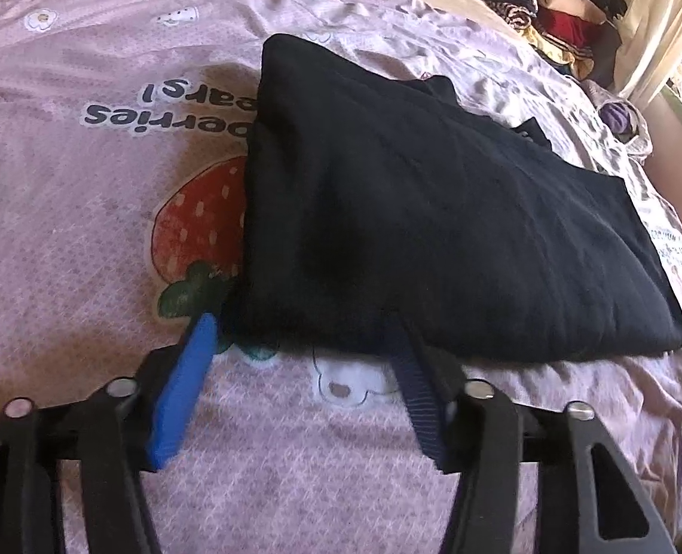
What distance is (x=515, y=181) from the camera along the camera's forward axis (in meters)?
0.254

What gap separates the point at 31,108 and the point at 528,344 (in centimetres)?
33.3

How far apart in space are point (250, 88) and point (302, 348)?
0.192 meters

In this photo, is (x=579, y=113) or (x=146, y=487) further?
(x=579, y=113)

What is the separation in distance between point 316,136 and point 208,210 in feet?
0.223

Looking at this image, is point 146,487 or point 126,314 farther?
point 126,314

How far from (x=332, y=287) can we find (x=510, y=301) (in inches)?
3.83

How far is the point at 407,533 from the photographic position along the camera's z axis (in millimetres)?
122

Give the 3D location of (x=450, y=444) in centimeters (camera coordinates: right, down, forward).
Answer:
(2.4, 3.7, 7.2)

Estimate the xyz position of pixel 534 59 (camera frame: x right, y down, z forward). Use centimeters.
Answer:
(41.7, -42.4, 58.6)

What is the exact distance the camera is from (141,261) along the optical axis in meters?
0.148

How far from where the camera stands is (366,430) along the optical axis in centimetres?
14.0

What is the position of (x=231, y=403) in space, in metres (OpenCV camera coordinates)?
(-0.040, 0.049, 0.130)

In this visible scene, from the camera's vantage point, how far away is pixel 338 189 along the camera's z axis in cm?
17.2

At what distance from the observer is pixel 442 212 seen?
0.198 meters

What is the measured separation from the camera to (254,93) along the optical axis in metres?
0.237

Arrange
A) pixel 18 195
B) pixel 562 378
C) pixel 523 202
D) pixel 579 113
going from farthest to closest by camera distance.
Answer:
pixel 579 113
pixel 523 202
pixel 562 378
pixel 18 195

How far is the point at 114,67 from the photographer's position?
197 millimetres

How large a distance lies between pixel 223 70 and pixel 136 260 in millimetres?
170

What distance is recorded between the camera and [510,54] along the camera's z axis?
550 millimetres

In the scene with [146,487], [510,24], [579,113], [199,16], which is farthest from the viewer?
[510,24]

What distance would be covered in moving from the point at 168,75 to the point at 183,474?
245 mm

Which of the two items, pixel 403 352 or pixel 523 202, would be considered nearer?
pixel 403 352
